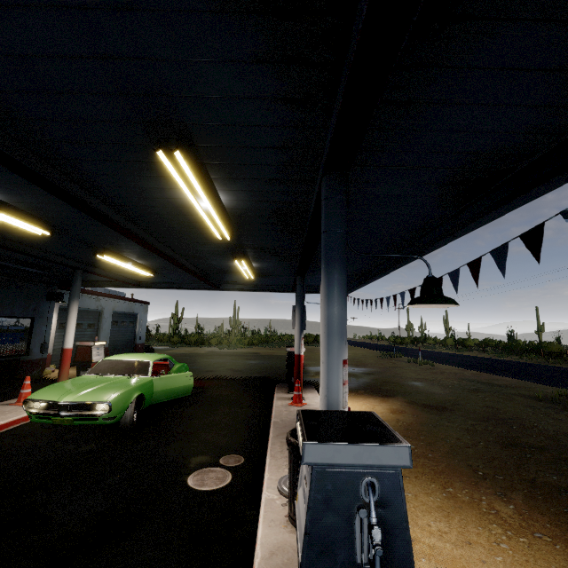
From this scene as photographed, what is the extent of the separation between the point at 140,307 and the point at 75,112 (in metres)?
22.6

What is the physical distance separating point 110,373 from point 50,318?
8.04 metres

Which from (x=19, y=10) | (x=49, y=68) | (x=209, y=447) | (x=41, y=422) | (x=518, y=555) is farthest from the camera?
(x=41, y=422)

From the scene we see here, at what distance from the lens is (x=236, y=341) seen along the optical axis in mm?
47781

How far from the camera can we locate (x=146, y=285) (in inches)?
514

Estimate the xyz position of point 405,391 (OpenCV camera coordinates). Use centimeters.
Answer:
(465, 414, 1090)

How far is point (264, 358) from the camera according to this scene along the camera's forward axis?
24000mm

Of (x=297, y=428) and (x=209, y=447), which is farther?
(x=209, y=447)

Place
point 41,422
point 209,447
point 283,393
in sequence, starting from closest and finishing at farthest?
point 209,447, point 41,422, point 283,393

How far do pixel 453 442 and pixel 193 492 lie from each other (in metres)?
5.29

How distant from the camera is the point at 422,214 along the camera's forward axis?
4672mm

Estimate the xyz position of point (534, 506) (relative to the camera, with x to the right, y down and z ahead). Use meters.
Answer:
(3.40, 3.02, 3.85)

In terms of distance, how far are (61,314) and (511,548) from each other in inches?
726

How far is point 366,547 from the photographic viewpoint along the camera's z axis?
158 cm

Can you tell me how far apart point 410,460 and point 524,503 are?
3.97 meters

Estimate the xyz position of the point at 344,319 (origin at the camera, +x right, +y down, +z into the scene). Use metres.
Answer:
(0.62, 0.36, 2.91)

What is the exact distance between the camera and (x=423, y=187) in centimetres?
381

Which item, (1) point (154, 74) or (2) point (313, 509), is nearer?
(2) point (313, 509)

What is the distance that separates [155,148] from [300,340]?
23.7 feet

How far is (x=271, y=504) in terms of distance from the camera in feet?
11.7

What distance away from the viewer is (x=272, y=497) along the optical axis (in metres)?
3.71

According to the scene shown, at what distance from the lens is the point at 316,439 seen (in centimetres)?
171

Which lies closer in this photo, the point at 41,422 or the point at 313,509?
the point at 313,509
